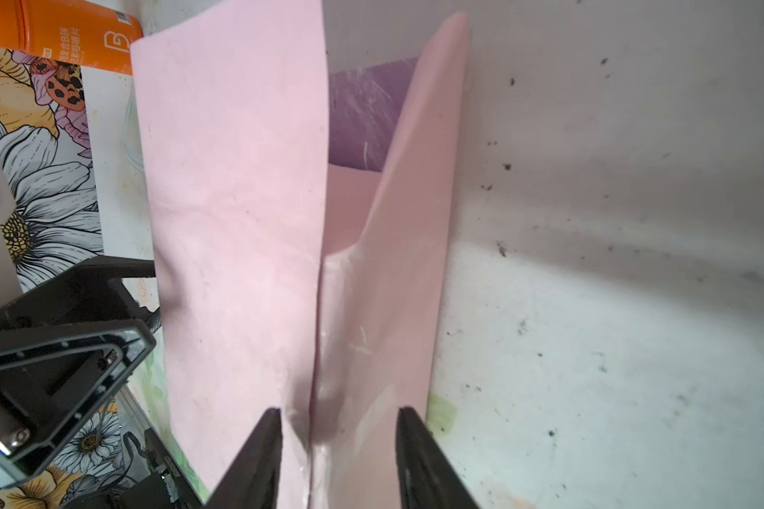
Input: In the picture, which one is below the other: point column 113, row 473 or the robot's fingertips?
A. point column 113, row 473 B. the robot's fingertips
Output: A
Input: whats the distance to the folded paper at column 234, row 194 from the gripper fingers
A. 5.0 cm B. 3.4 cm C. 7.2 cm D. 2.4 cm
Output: C
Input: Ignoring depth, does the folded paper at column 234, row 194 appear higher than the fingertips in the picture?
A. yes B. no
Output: A
